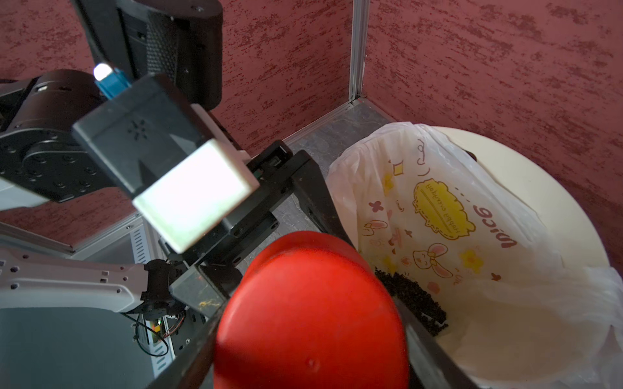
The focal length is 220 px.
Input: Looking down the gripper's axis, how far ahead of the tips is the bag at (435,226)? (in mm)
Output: 235 mm
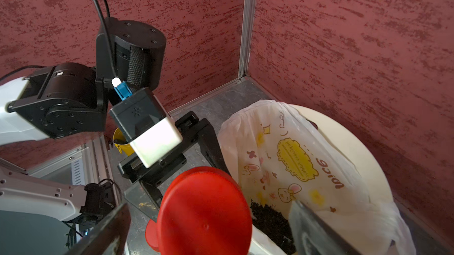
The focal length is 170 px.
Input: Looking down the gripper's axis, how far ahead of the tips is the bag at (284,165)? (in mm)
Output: 253 mm
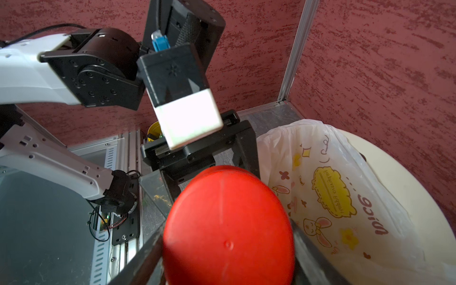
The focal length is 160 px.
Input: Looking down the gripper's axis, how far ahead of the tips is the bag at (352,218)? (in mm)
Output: 157 mm
